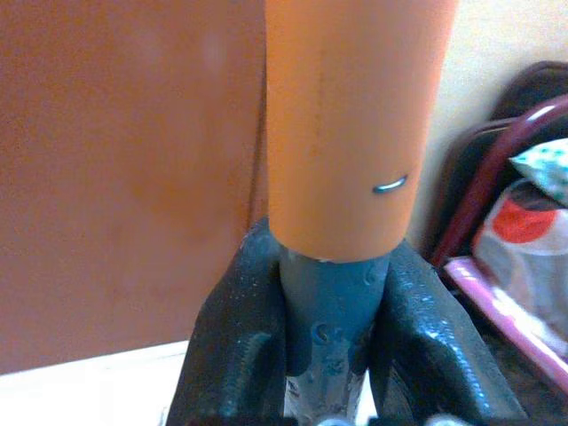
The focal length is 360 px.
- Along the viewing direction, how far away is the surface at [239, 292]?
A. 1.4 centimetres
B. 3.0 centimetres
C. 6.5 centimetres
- C
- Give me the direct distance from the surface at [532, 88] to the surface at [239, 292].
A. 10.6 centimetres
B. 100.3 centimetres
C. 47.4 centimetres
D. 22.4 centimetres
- B
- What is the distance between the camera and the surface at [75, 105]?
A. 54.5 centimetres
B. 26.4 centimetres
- A
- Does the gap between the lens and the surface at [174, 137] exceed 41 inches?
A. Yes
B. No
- B
